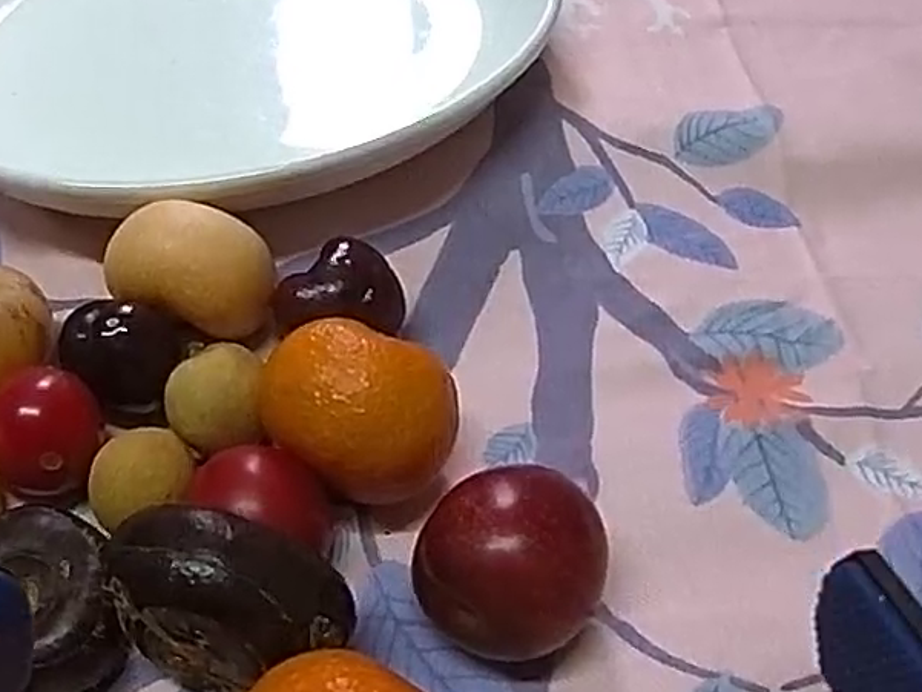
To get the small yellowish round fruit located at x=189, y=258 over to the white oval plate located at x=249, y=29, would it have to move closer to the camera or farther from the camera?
Farther

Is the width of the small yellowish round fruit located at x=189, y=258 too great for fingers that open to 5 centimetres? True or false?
False

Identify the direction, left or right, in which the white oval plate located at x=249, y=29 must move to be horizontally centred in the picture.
Right

